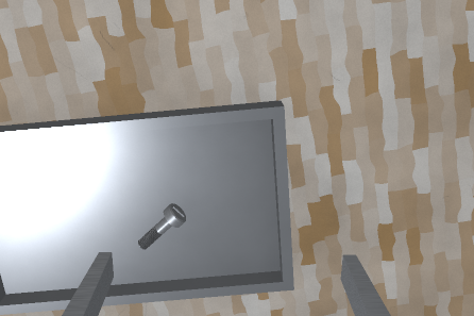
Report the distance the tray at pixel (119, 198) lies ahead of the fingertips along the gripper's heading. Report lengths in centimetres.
Roughly 10.2 centimetres
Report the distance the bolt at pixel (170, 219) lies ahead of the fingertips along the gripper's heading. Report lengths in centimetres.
Roughly 8.8 centimetres
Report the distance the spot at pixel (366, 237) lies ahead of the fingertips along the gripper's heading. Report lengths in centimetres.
Roughly 10.8 centimetres
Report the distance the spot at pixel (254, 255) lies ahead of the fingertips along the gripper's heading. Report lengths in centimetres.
Roughly 10.3 centimetres
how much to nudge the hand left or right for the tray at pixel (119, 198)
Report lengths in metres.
0.072 metres left
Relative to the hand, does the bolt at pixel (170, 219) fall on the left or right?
Left
